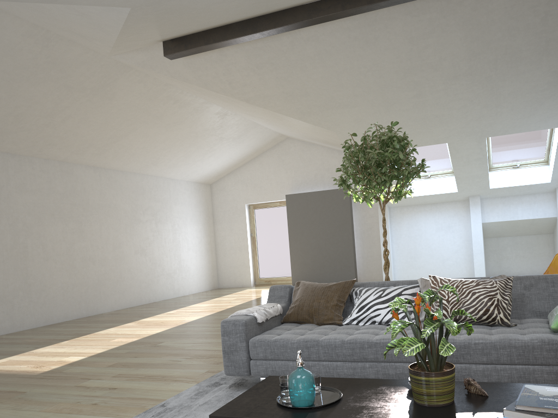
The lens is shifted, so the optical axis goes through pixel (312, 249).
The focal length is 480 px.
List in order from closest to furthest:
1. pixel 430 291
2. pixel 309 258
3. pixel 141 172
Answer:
pixel 430 291, pixel 141 172, pixel 309 258

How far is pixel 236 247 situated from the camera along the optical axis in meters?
12.7

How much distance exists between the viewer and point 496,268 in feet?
34.3

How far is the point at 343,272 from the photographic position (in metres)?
11.3

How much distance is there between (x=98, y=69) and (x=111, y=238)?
12.4ft

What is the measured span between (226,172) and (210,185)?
0.68 metres

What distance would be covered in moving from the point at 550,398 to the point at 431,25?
195 inches

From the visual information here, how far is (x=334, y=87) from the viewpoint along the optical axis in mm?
6709

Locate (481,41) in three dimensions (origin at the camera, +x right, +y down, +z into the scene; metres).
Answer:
(2.01, -2.48, 5.75)

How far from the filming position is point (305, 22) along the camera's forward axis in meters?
5.36

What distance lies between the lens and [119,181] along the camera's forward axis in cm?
970

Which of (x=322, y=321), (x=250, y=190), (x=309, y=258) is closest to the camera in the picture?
(x=322, y=321)

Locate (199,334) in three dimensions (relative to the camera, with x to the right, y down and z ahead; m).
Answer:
(-1.40, 1.06, 5.96)

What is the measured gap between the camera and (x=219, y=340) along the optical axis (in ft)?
17.9

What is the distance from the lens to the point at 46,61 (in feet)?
19.7

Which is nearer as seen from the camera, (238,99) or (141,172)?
(238,99)

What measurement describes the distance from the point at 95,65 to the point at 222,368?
465cm

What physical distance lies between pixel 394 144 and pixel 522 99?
3.85m

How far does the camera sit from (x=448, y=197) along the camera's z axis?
9727 millimetres

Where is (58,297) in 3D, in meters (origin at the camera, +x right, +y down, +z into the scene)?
(-4.30, 0.82, 8.17)

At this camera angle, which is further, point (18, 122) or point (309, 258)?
point (309, 258)

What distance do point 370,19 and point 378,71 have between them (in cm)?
89

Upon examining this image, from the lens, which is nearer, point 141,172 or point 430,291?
point 430,291
